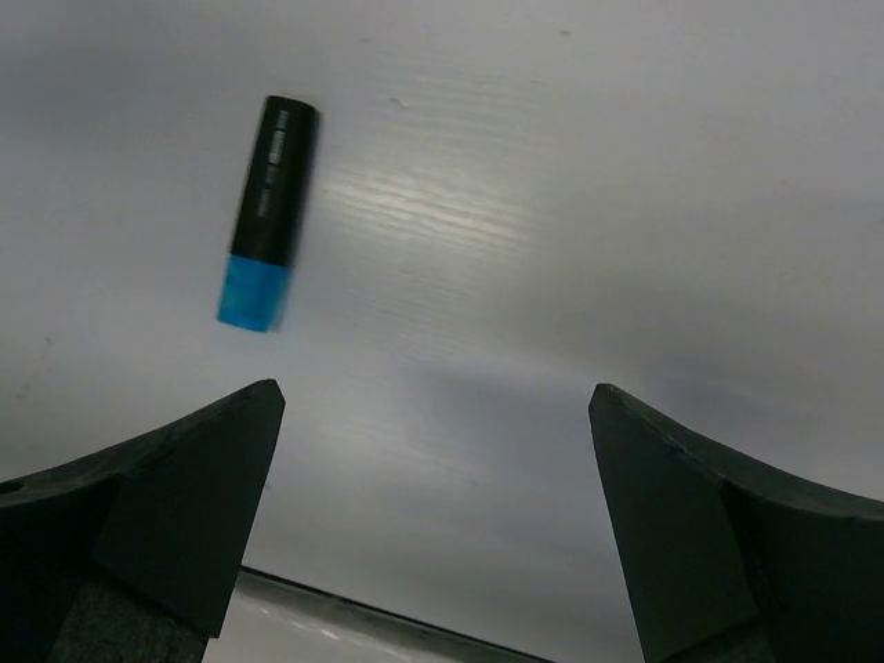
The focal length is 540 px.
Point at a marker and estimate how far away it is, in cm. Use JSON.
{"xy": [268, 221], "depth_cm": 24.2}
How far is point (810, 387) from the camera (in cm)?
22.6
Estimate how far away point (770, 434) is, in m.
0.231
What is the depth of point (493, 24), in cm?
23.1
